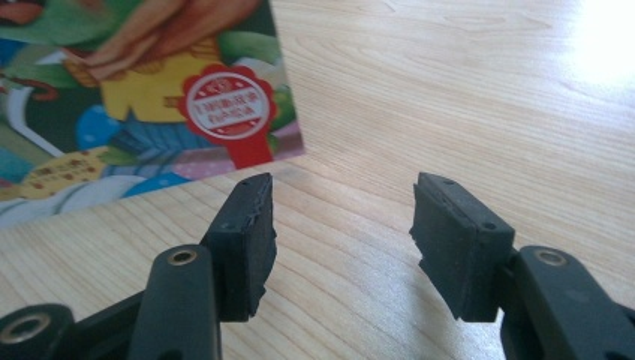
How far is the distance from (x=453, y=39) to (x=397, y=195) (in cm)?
12.4

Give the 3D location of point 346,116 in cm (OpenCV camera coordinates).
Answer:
(1.7, -3.6, 18.5)

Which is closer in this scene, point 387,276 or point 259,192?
point 259,192

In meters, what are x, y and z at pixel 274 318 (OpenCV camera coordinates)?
(-0.017, 0.055, 0.127)

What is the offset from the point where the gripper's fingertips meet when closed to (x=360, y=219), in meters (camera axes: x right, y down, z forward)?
(0.010, 0.011, 0.033)

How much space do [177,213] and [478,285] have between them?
147 millimetres

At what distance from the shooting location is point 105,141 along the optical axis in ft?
0.48

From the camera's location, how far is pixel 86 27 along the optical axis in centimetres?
11.4

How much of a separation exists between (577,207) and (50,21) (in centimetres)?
20.6

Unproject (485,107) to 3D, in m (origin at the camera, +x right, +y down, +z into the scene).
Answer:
(0.087, -0.037, 0.167)

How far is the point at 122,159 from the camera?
153 millimetres

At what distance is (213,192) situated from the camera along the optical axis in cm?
17.4

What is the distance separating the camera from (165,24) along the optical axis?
0.12 metres

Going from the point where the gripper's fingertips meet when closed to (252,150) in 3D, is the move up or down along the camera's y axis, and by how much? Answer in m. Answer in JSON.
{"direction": "up", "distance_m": 0.021}

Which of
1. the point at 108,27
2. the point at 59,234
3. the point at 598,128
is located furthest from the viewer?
the point at 59,234

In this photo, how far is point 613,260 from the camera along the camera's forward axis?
4.48 inches

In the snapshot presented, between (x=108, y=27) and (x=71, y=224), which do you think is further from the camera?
(x=71, y=224)

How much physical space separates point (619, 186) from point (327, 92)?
14.7 centimetres

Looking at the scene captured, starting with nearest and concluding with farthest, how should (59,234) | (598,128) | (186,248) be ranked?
(186,248) < (598,128) < (59,234)

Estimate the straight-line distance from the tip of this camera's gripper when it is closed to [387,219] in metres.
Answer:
0.04

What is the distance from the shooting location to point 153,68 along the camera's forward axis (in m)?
0.13

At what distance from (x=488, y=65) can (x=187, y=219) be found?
0.19m

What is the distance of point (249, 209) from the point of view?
0.08m

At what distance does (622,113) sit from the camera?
5.79 inches

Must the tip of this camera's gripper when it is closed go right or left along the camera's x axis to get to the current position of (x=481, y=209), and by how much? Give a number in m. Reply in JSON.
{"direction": "right", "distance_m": 0.029}

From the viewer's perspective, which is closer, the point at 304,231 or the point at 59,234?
the point at 304,231

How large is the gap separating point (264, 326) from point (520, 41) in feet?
0.69
